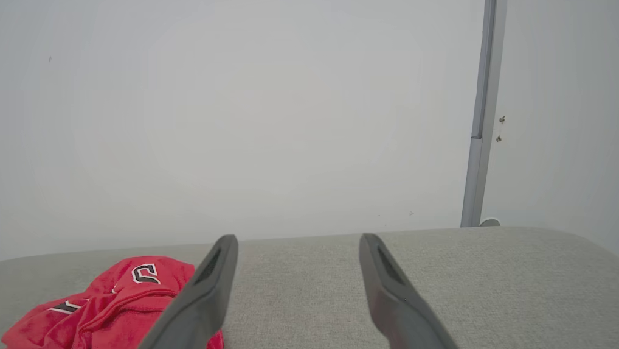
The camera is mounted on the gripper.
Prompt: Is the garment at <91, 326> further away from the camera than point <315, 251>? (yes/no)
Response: No

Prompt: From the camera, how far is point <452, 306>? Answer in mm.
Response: Approx. 311 millimeters

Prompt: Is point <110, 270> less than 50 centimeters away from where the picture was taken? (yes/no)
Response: Yes

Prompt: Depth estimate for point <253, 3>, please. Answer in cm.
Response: Approx. 53.0 centimeters

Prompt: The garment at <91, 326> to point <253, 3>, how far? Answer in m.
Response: Approx. 0.520 meters

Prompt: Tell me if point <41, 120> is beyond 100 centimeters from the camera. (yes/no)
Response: No

